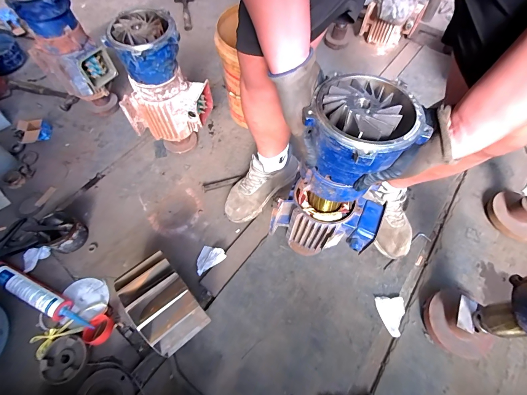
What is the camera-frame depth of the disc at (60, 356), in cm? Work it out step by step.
Edges: (63, 336), (63, 383)
Real span across the line of sight ~ 11.6 cm
Span in the image = 383 - 336 = 47 px
Focal length ~ 280 px
Depth = focal length * real span / span in the image = 280 * 11.6 / 47 = 69.1 cm
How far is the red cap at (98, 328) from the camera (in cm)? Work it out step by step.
Edges: (108, 315), (87, 344)
Real span across the line of sight ~ 9.2 cm
Span in the image = sqrt((108 - 87)**2 + (344 - 315)**2) = 36 px
Depth = focal length * real span / span in the image = 280 * 9.2 / 36 = 71.6 cm
